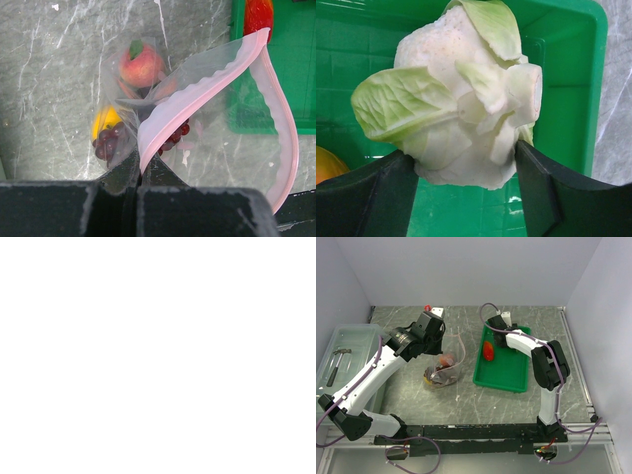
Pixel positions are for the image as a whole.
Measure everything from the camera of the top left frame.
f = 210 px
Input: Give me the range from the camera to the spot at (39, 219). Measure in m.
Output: 0.030
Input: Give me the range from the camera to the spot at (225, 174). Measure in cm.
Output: 42.9
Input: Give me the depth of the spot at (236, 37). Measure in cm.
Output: 33.3
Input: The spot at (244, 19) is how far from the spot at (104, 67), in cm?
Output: 25.1
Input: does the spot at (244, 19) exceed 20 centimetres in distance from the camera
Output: Yes
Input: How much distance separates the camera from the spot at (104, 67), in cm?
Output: 38.6
